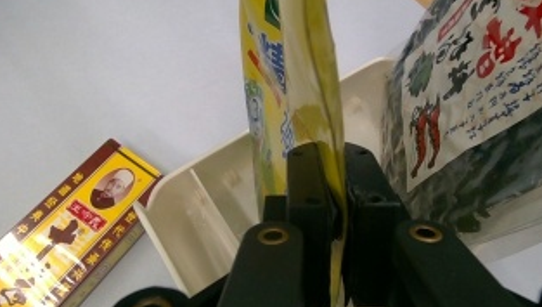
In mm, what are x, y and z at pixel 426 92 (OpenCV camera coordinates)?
(87, -34, 204)

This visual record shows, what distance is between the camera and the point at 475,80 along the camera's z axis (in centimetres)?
16.3

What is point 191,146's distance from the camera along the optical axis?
0.306m

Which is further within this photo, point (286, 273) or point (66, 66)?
point (66, 66)

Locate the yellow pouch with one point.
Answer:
(290, 51)

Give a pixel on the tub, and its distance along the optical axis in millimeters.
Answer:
(196, 207), 264 millimeters

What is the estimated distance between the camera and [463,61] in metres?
0.176

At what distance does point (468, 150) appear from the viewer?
0.518 ft

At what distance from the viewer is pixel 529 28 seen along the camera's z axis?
0.452 ft

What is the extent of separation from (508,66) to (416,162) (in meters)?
0.070

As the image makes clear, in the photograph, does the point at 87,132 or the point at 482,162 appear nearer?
the point at 482,162

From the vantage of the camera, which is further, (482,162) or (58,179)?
(58,179)

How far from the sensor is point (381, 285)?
0.079 meters

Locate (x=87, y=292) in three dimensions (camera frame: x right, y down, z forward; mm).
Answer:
(-116, 88, 248)

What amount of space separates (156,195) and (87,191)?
0.203 feet

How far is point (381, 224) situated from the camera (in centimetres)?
7.6

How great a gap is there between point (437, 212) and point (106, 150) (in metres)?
0.221

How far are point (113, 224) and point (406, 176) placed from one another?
0.609ft

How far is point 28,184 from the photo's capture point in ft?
0.926
